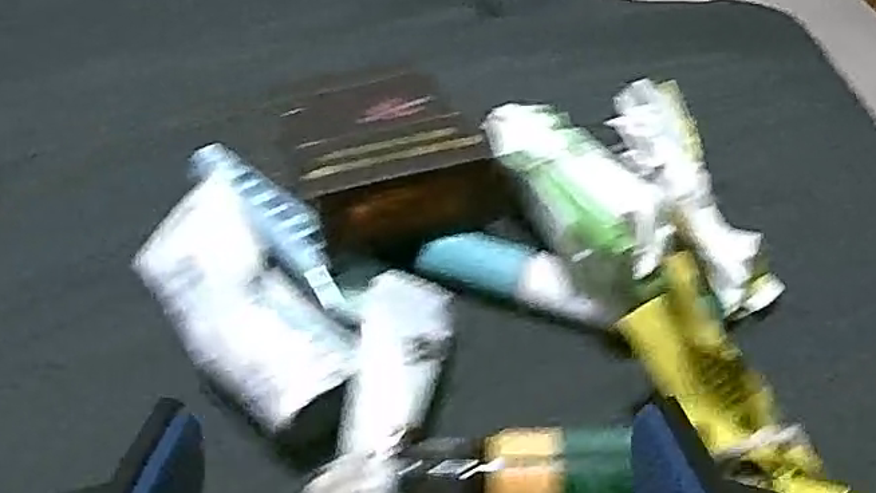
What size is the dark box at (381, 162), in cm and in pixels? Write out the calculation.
Physical size ≈ 5.7 cm
Endpoints: (290, 184), (483, 139)
Size in pixels = √((483 - 290)² + (184 - 139)²) = 198 px
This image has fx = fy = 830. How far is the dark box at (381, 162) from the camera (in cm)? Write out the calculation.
Distance = focal length · physical size / size in pixels = 830 · 5.7 / 198 = 23.9 cm
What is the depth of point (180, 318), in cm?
23.0
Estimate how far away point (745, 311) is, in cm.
22.5
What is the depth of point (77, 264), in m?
0.259
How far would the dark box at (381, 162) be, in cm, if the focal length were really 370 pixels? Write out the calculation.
Distance = focal length · physical size / size in pixels = 370 · 5.7 / 198 = 10.7 cm
